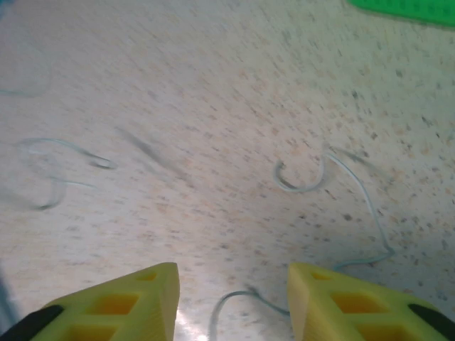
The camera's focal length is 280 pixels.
Operator: In tool terms, how much left/right and up/down until the tool tip points at the green basket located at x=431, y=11?
Robot: I'd say 108 mm right and 85 mm up.
Operator: How far should I advance the hand so its fingertips are level with the green basket?
Robot: 105 mm in the pointing direction.
